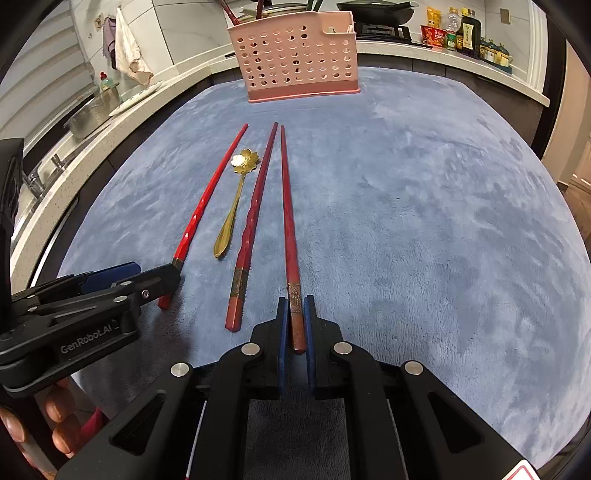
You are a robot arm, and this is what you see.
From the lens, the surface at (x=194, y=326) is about 0.131 m away.
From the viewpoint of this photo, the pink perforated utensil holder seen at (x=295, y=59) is 0.252 m away.
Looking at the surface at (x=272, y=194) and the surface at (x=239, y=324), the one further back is the surface at (x=272, y=194).
